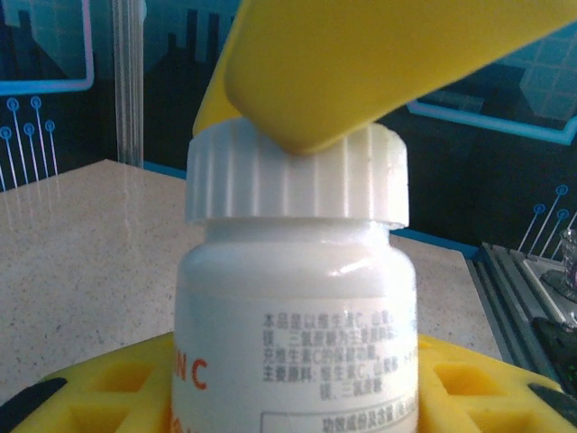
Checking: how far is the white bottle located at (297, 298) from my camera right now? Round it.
4 cm
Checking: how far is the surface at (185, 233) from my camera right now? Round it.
50 cm
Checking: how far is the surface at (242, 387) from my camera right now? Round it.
4 cm
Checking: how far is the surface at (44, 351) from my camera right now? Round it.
29 cm
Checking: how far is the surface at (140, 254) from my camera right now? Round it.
44 cm
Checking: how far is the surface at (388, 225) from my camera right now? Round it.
6 cm
